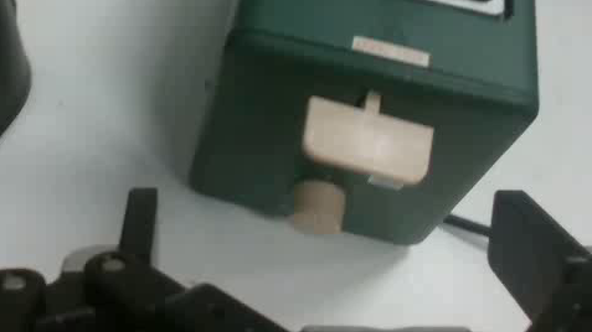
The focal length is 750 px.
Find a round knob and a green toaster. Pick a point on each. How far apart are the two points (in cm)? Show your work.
Round knob: at (319, 206), depth ≈ 36.8 cm
Green toaster: at (382, 65), depth ≈ 29.7 cm
Offset in the image plane ≈ 7.0 cm
Depth offset = 36.8 - 29.7 = 7.1 cm
Distance = sqrt(offset in the image plane^2 + depth offset^2) = sqrt(7.0^2 + 7.1^2) = 10.0 cm
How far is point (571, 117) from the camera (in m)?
0.49
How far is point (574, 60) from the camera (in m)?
0.52
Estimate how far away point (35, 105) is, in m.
0.46
